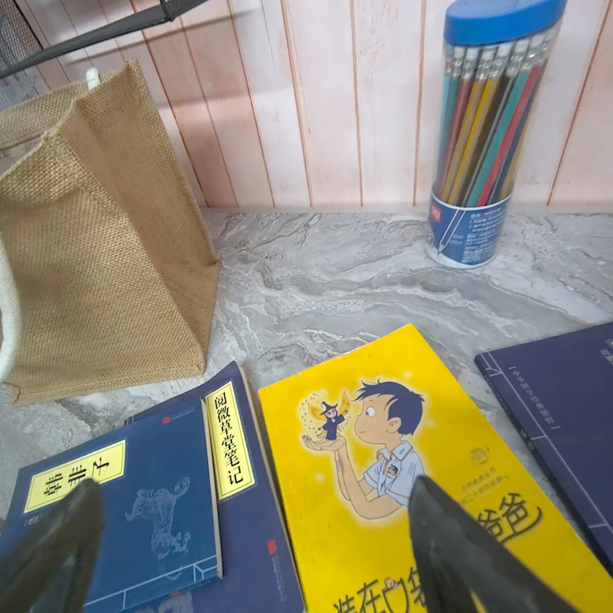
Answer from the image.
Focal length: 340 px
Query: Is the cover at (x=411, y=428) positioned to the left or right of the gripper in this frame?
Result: Right
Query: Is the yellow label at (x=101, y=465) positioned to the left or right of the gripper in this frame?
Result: Left
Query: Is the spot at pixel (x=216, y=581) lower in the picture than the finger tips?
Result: Yes
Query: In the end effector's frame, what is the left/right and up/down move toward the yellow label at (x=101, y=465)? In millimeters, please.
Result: Left: 139mm / down: 166mm
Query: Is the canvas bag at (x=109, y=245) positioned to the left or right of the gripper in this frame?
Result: Left
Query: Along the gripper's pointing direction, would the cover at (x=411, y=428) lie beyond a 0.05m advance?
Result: Yes
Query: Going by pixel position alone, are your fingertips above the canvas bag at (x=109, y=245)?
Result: No
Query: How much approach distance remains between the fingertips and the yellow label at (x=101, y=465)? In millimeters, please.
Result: About 147mm
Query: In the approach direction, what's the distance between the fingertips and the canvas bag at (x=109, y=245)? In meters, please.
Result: About 0.197m
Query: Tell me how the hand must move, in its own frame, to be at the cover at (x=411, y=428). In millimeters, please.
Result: Right: 107mm / down: 95mm / forward: 119mm
